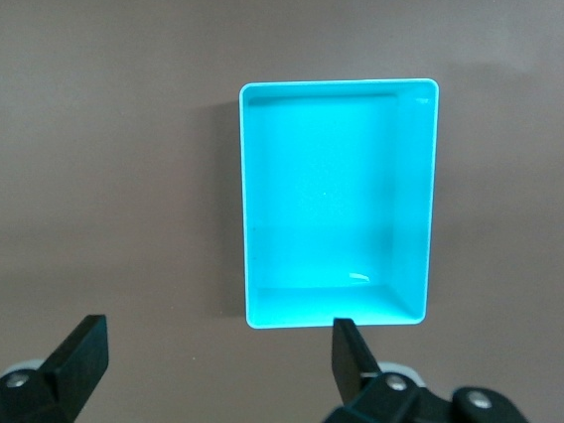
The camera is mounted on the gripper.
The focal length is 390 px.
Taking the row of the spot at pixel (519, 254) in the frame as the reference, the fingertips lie below it.
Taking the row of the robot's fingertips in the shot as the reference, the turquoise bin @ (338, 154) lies above it.
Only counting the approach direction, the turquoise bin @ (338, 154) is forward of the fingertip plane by 41.6 cm.
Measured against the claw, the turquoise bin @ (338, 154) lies right.
